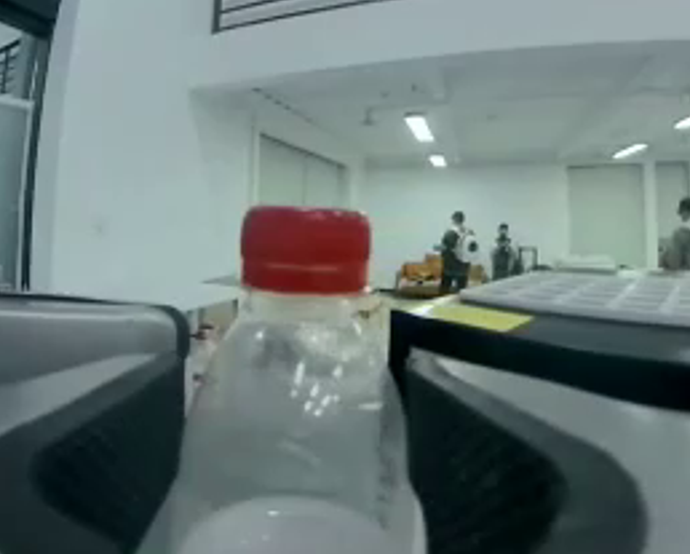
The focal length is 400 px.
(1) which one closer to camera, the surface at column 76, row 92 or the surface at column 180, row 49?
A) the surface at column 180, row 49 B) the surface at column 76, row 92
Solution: B) the surface at column 76, row 92
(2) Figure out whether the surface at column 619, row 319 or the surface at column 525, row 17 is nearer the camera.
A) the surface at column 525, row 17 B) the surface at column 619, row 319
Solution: B) the surface at column 619, row 319
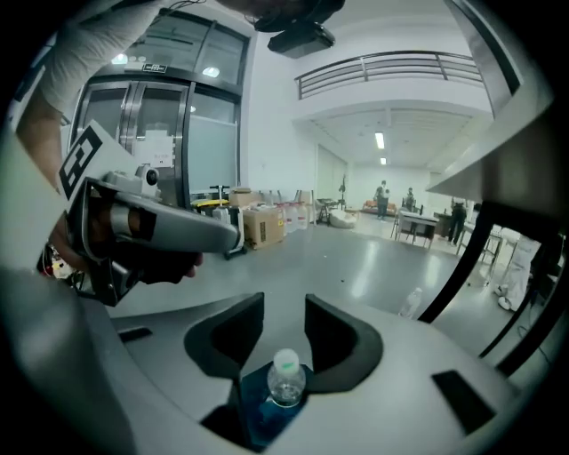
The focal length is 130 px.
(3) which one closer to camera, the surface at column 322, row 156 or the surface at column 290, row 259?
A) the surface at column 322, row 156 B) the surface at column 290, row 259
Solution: B) the surface at column 290, row 259
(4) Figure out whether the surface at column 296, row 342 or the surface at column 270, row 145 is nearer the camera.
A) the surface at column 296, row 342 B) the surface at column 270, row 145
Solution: A) the surface at column 296, row 342
